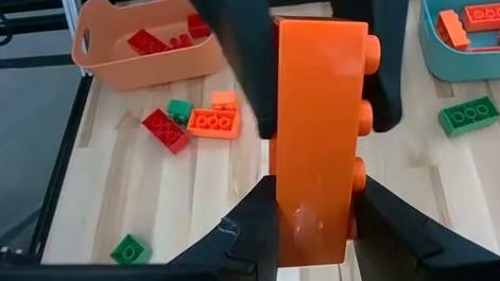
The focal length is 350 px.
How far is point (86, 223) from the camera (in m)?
0.438
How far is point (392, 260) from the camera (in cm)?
7.1
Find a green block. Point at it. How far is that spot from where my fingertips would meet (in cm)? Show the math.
Where the fingertips would meet: pixel (321, 192), depth ≈ 10.9 cm
Green block: pixel (473, 115), depth ≈ 42.8 cm
Ahead = object depth − fingertip depth = 42.8 − 10.9 = 31.9 cm
Right of the fingertips ≈ 22.2 cm
Down from the fingertips ≈ -4.2 cm
Straight-line distance = √(ahead² + right² + down²) = √(31.9² + 22.2² + (-4.2)²) = 39.1 cm
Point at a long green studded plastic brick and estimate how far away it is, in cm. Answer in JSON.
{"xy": [178, 109], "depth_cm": 46.6}
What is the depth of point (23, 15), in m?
0.631
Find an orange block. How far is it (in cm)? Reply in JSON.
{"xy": [485, 16], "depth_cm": 49.2}
